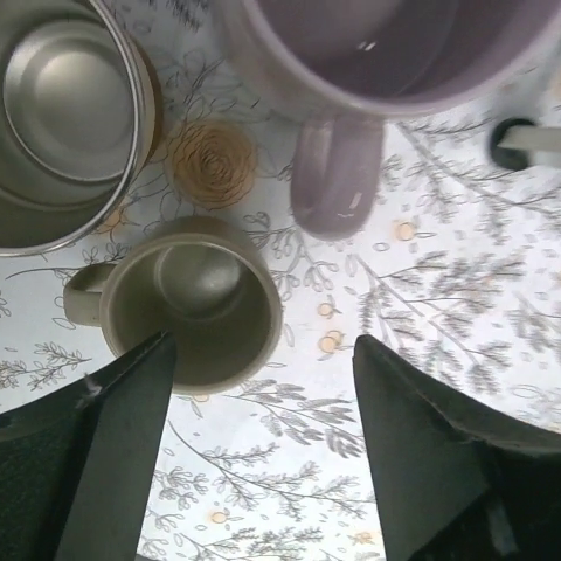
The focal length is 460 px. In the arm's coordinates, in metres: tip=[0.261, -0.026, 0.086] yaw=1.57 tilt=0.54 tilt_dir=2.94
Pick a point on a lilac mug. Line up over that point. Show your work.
Lilac mug: at (344, 67)
Where the gripper would land: (245, 286)
Offset right in the image ≈ 0.043 m
Offset up in the image ≈ 0.091 m
Image right, in the arm's axes = (cos(yaw), sin(yaw)) = (cos(1.57), sin(1.57)) = (0.001, 1.000)
Image up, in the arm's axes = (-sin(yaw), cos(yaw)) = (-1.000, 0.001)
Move = offset right × image right + offset up × image up = 0.043 × (0.001, 1.000) + 0.091 × (-1.000, 0.001) = (-0.091, 0.043) m
Target = tip + move = (0.261, -0.026) + (-0.091, 0.043) = (0.170, 0.017) m
Length of the move = √((-0.091)² + 0.043²) = 0.101 m
Lined up already (within 0.02 m)? 0.101 ≥ 0.02, so no
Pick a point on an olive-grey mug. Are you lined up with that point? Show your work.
Olive-grey mug: at (195, 281)
Where the gripper would land: (245, 286)
Offset right in the image ≈ -0.022 m
Offset up in the image ≈ -0.001 m
Image right, in the arm's axes = (cos(yaw), sin(yaw)) = (cos(1.57), sin(1.57)) = (0.001, 1.000)
Image up, in the arm's axes = (-sin(yaw), cos(yaw)) = (-1.000, 0.001)
Move = offset right × image right + offset up × image up = -0.022 × (0.001, 1.000) + (-0.001) × (-1.000, 0.001) = (0.001, -0.022) m
Target = tip + move = (0.261, -0.026) + (0.001, -0.022) = (0.262, -0.048) m
Length of the move = √(0.001² + (-0.022)²) = 0.022 m
Lined up (within 0.02 m)? 0.022 ≥ 0.02, so no
